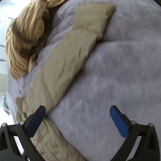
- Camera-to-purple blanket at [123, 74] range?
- 11.4 cm
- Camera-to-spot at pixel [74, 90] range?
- 17.4 cm
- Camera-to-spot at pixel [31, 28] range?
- 22.4 cm
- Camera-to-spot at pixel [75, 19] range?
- 19.1 cm
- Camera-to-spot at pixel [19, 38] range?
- 21.3 cm
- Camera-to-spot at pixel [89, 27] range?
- 15.0 cm
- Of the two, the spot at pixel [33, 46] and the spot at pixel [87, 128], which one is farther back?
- the spot at pixel [33, 46]
